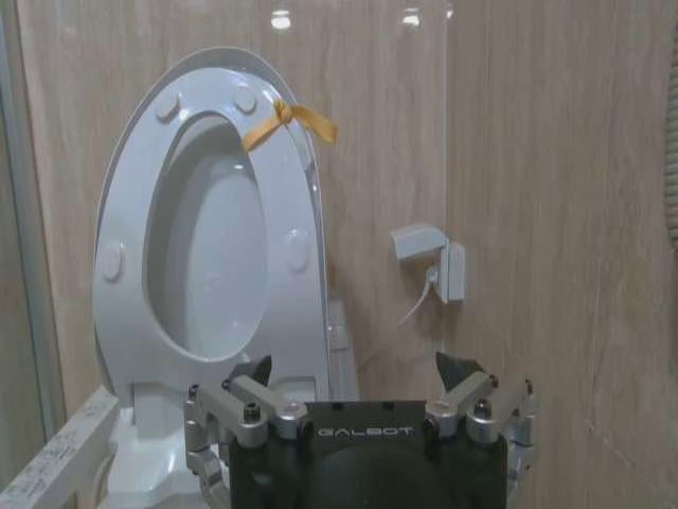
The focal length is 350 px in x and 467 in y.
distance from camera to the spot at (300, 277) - 20.5 inches
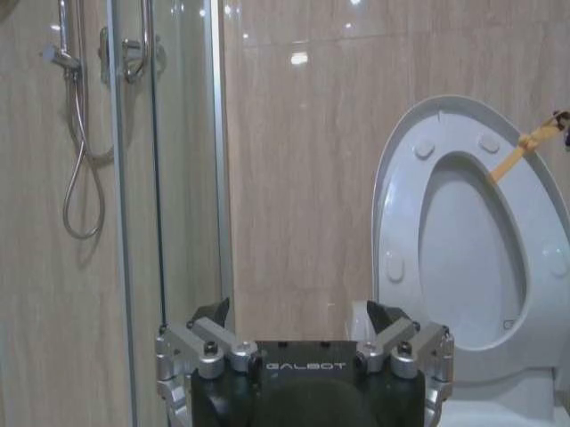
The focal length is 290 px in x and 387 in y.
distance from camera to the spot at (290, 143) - 37.0 inches
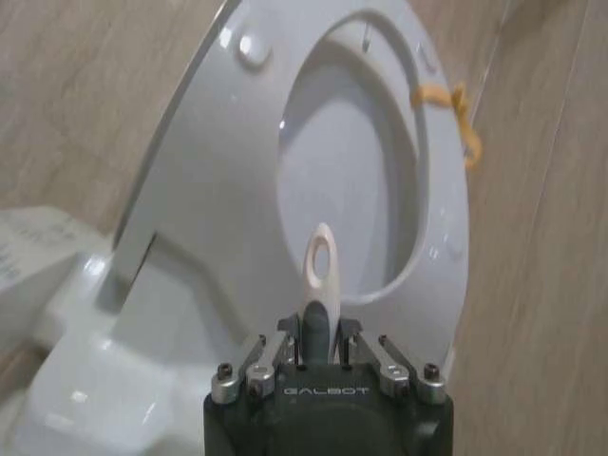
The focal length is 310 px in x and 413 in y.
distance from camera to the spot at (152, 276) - 11.5 inches
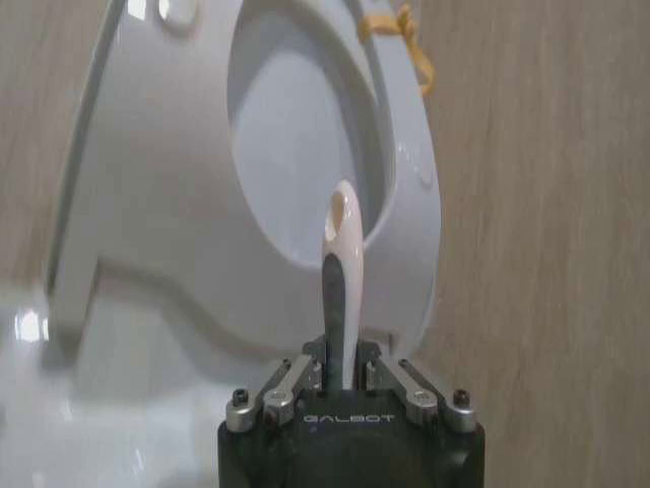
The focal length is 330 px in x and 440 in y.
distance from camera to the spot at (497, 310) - 25.5 inches
